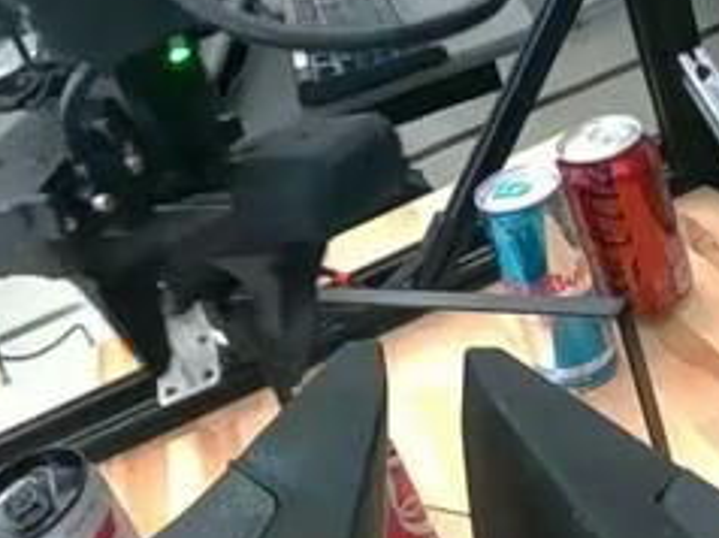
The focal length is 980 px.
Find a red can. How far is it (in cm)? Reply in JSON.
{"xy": [611, 161], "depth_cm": 58.2}
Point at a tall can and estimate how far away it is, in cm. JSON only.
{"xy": [518, 200], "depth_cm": 55.3}
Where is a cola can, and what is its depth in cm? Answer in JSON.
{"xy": [40, 533], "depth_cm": 34.0}
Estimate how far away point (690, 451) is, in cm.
52.5
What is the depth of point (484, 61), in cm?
98.0
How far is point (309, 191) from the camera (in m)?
0.313
